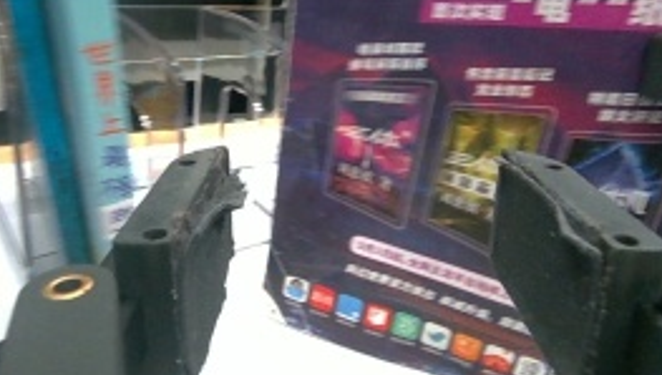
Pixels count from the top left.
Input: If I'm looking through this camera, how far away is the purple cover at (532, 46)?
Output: 0.207 m, roughly.
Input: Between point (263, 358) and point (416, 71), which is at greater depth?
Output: Point (263, 358), by depth.
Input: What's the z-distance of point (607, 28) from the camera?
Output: I'd estimate 0.198 m.
